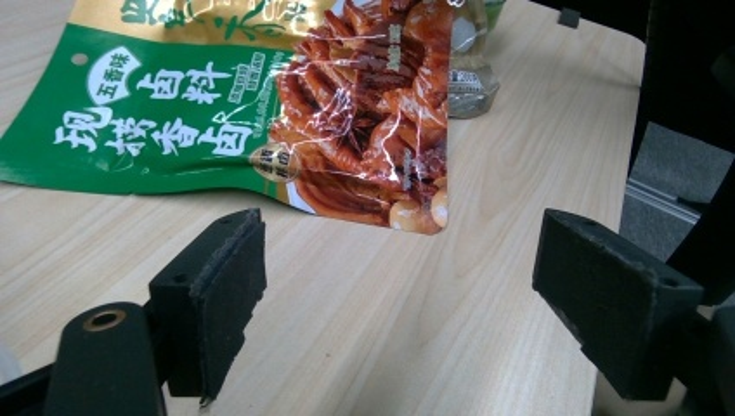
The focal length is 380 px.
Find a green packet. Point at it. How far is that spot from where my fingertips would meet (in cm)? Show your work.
Where the fingertips would meet: at (399, 233), depth: about 11.4 cm
Green packet: at (274, 97), depth: about 20.9 cm
Ahead = object depth - fingertip depth = 20.9 - 11.4 = 9.5 cm
Right of the fingertips: about -6.1 cm
Down from the fingertips: about -6.9 cm
Total distance = sqrt(ahead^2 + right^2 + down^2) = sqrt(9.5^2 + (-6.1)^2 + (-6.9)^2) = 13.2 cm
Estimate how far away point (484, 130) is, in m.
0.258
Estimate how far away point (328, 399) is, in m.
0.139
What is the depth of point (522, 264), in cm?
19.0
